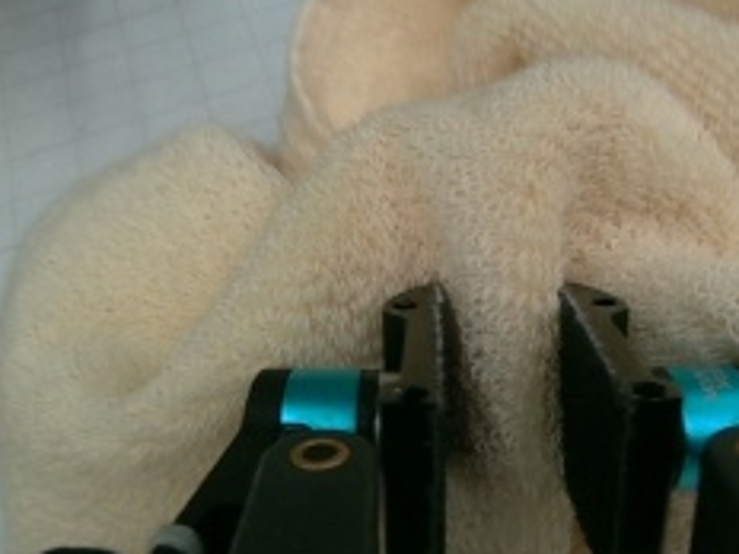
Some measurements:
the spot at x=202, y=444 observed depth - 12.5 centimetres
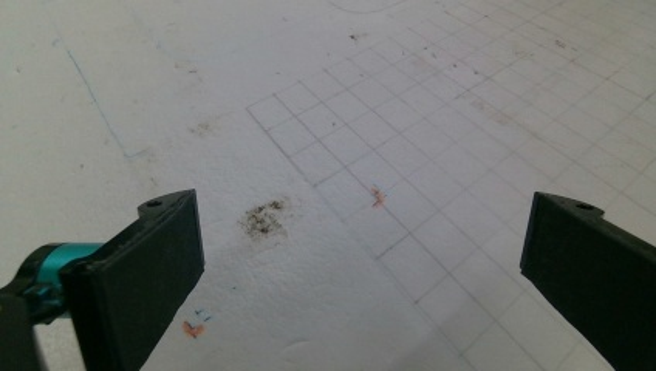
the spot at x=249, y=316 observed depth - 13.4 centimetres
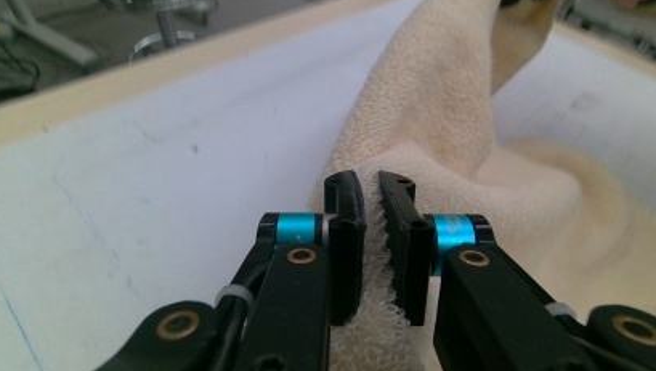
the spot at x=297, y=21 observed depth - 45.1 centimetres
